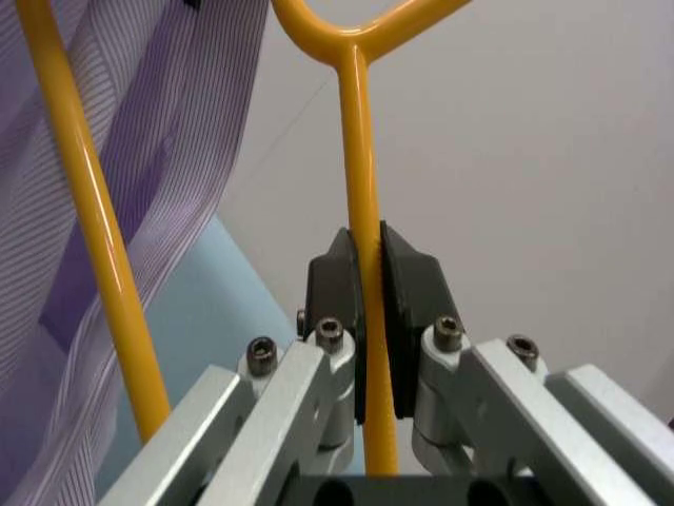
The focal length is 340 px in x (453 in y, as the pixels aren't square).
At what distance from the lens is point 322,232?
582 millimetres

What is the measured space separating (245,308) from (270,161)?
203 mm

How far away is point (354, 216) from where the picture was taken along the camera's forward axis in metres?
0.124

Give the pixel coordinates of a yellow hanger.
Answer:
[358, 138]

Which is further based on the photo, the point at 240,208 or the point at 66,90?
the point at 240,208

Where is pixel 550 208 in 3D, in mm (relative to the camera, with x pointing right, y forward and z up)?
(356, 558, 58)

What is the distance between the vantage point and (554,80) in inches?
21.88

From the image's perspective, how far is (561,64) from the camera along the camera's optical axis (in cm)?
55.4

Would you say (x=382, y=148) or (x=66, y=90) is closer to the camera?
(x=66, y=90)

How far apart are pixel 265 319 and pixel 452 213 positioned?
1.067ft

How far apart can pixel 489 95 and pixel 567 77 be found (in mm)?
127

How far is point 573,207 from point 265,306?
0.511 metres

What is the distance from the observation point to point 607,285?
0.554 metres

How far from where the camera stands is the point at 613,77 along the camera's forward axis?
1.798 ft

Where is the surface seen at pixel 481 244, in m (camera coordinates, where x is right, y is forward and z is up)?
(0.243, 0.560, 0.014)

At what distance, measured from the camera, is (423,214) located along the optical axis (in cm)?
56.5

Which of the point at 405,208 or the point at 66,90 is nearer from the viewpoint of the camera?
the point at 66,90

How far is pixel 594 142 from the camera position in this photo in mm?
553
